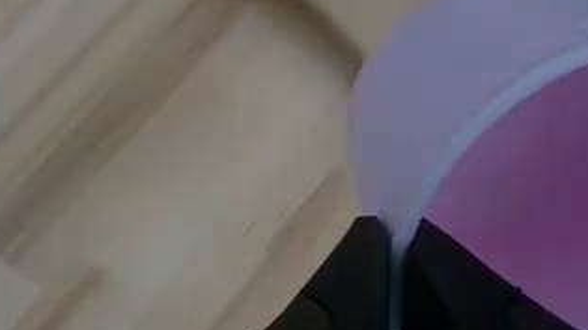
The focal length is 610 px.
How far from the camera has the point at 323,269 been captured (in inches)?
3.20

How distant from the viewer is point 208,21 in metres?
0.36

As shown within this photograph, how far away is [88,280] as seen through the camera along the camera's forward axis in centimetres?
35.3

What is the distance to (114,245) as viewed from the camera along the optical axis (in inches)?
14.01

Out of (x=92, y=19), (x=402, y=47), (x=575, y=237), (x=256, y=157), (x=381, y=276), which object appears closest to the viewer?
(x=381, y=276)

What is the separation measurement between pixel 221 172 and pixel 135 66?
0.08m

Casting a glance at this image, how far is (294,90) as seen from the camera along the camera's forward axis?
0.38 metres

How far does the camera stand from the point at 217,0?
1.183ft

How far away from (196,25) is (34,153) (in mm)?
115

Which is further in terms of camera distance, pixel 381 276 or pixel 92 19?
pixel 92 19

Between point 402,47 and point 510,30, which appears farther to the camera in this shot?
point 402,47

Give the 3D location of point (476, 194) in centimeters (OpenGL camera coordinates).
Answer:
(5.0, -0.8, -16.3)

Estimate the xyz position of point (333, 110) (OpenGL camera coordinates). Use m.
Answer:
(0.026, 0.035, -0.391)

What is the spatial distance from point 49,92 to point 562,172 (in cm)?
27.4

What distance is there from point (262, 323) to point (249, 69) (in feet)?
0.53

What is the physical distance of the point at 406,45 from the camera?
0.13m

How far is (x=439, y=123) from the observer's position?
91 millimetres

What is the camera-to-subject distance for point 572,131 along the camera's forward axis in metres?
0.16

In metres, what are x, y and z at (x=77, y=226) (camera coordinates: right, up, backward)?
(-0.121, -0.034, -0.348)

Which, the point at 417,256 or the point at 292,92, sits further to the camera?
the point at 292,92

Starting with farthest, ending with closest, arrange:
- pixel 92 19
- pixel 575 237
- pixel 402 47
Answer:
pixel 92 19 > pixel 575 237 > pixel 402 47

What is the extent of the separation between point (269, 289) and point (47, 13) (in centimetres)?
20.8

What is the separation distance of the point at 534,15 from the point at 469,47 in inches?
0.50
